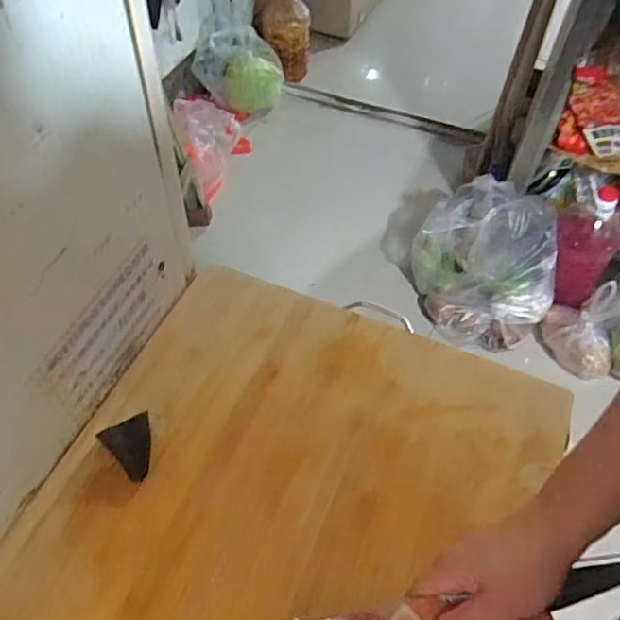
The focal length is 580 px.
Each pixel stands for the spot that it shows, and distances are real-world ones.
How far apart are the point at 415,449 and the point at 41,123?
1.227 ft

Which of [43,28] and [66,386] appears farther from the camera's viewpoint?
[66,386]

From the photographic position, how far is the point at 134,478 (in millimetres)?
462

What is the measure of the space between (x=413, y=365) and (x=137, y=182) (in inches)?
11.53

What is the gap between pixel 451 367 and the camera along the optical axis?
54.2 cm

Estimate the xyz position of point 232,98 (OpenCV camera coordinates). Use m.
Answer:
(-0.246, -0.665, 1.820)

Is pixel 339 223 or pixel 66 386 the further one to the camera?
pixel 339 223

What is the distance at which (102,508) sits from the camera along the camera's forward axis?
1.509 ft

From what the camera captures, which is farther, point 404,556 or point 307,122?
point 307,122

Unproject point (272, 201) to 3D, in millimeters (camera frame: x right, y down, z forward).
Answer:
(-116, -337, 1799)

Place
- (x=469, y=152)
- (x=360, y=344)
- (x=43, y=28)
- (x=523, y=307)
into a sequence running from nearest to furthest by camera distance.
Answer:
(x=43, y=28), (x=360, y=344), (x=523, y=307), (x=469, y=152)

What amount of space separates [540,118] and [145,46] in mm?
1119

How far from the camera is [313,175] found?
185.7 centimetres

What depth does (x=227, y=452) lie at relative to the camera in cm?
48.7

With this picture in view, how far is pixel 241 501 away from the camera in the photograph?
465 millimetres

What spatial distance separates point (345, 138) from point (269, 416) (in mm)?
1518

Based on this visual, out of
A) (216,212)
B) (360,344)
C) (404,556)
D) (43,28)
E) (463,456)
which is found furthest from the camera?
(216,212)

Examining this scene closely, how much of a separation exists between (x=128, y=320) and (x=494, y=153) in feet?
5.405

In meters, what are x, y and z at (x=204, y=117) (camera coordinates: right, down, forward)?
(-0.295, -0.538, 1.616)

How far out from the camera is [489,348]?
4.487 ft

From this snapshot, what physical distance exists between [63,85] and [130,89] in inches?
2.65

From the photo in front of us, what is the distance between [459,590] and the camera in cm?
38.5

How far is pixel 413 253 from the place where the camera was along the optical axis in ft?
4.679
